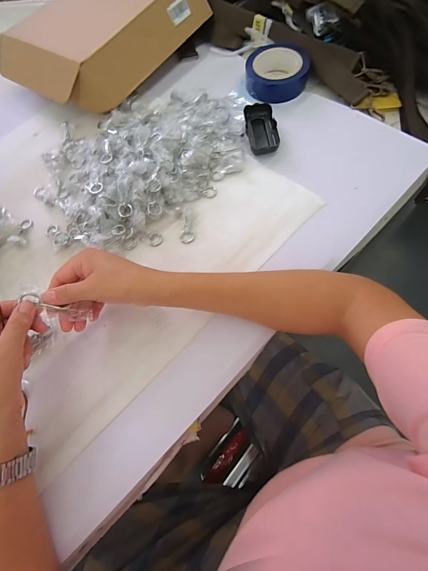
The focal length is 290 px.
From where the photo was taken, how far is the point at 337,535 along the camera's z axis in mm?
229

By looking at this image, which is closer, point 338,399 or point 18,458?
point 18,458

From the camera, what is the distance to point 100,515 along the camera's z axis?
337mm

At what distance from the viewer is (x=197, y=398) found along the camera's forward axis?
379mm

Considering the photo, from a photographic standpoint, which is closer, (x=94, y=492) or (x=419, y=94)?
(x=94, y=492)

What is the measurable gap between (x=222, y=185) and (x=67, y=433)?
0.43m

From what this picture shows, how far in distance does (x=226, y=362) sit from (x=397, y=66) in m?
0.59

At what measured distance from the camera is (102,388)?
0.39 meters

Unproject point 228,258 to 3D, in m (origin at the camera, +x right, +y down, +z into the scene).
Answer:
(0.022, -0.041, 0.446)

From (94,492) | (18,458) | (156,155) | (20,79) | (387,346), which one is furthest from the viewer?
(20,79)

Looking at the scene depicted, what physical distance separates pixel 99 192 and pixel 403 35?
1.912ft

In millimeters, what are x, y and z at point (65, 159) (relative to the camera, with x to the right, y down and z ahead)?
(-282, -238, 556)

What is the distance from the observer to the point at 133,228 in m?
0.47

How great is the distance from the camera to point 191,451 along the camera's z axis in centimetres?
79.9

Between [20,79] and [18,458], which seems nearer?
[18,458]

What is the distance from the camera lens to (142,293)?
34.8 cm

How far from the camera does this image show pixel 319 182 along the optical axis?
0.49 meters

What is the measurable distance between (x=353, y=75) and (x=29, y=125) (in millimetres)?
634

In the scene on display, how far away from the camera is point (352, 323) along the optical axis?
1.099ft

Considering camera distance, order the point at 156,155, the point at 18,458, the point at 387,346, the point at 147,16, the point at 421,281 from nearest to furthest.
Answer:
the point at 387,346 < the point at 18,458 < the point at 156,155 < the point at 147,16 < the point at 421,281

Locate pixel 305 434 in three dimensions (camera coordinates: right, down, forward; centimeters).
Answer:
(15.1, 24.6, 48.6)

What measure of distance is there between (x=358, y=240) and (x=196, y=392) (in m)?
0.32

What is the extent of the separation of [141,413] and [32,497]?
5.22 inches
